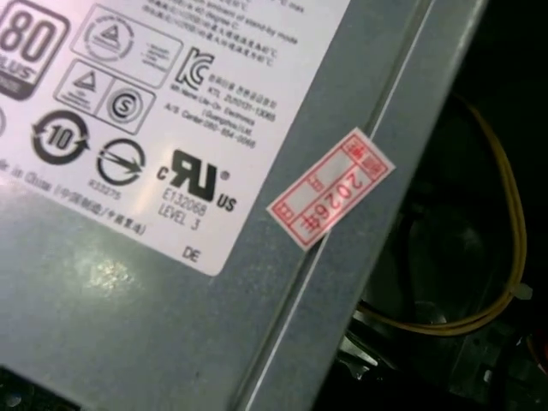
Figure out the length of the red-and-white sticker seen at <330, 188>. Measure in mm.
15 mm.
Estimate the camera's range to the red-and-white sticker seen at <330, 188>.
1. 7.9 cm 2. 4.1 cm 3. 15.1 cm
2. 4.1 cm
